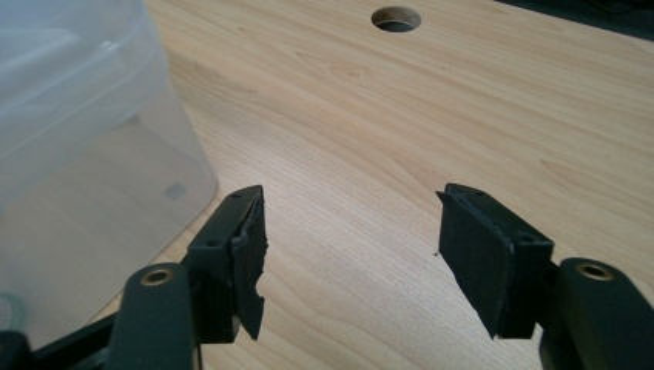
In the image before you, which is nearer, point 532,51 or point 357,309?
point 357,309

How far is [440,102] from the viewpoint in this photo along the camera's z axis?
26.2 cm

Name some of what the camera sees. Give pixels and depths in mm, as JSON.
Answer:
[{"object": "box", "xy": [70, 145], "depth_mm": 121}]

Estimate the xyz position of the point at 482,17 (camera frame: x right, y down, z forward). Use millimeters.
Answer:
(155, -166, 331)

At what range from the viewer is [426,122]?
9.86 inches

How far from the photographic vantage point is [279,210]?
0.692ft

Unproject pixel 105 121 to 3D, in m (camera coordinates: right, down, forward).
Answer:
(-0.085, -0.025, 0.128)

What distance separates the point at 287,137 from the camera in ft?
0.807

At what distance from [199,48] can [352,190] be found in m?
0.216

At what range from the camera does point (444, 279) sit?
182 millimetres

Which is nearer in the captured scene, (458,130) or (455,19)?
(458,130)

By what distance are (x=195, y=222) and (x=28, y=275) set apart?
96 millimetres

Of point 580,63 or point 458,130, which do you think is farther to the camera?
point 580,63

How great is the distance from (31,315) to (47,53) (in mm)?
148

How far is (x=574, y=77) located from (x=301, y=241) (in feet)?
0.858

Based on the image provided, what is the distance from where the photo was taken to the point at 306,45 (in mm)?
315

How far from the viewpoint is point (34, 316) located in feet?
0.582

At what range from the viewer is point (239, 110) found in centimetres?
26.5
